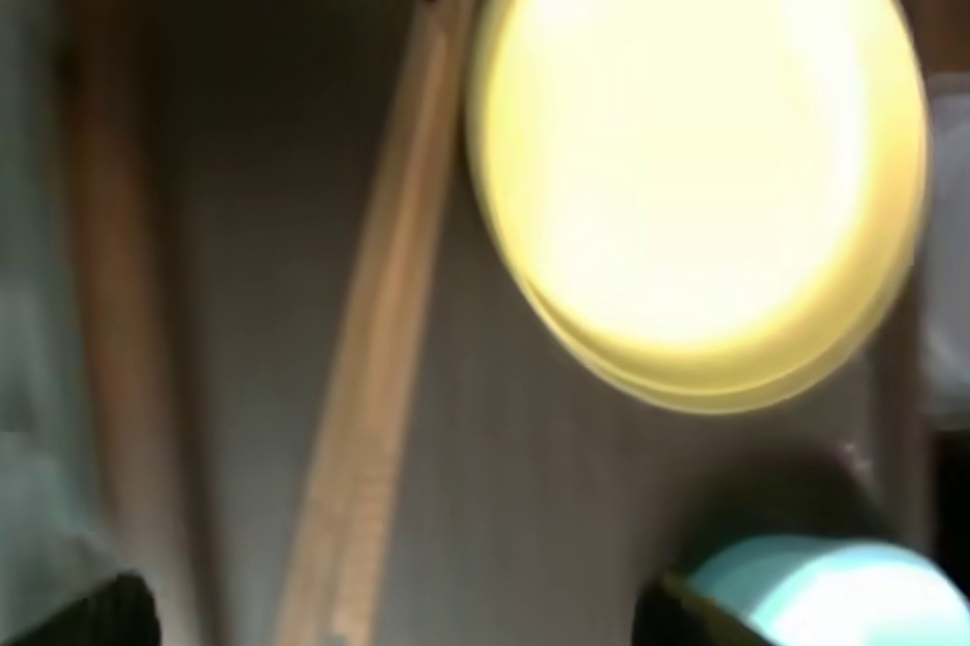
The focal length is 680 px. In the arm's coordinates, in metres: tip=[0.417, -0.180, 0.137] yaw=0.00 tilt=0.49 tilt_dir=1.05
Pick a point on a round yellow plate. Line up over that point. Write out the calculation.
Round yellow plate: at (698, 127)
Going straight down, the gripper lands at: (279, 461)
Gap right in the picture ≈ 0.158 m
Gap up in the picture ≈ 0.124 m
Picture right, in the arm's axes = (cos(yaw), sin(yaw)) = (cos(0.00), sin(0.00)) = (1.000, 0.000)
Picture up, in the arm's axes = (-sin(yaw), cos(yaw)) = (0.000, 1.000)
Move = gap right × picture right + gap up × picture up = 0.158 × (1.000, 0.000) + 0.124 × (0.000, 1.000) = (0.158, 0.124) m
New position = tip + move = (0.417, -0.180) + (0.158, 0.124) = (0.575, -0.056) m
Distance to move = √(0.158² + 0.124²) = 0.201 m
Lined up already (within 0.02 m)? 0.201 ≥ 0.02, so no
